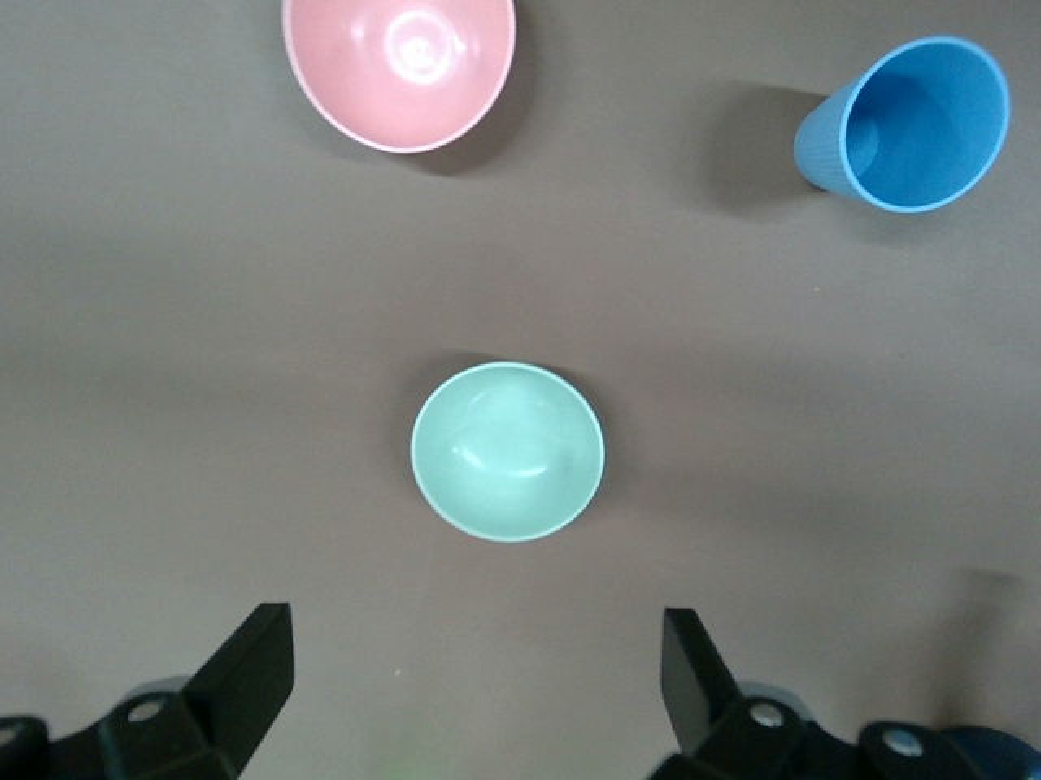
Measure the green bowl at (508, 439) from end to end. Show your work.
True size ≈ 13.8 cm
Edge pixels: (412, 451), (604, 451)
Size in the image = 604 - 412 = 192 px
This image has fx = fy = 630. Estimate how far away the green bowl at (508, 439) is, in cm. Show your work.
Depth = focal length × true size / size in the image = 630 × 13.8 / 192 = 45.3 cm
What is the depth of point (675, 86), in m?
0.406
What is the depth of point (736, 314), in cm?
44.8
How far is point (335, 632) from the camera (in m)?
0.553
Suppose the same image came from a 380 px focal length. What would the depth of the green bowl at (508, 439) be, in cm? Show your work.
Depth = focal length × true size / size in the image = 380 × 13.8 / 192 = 27.3 cm
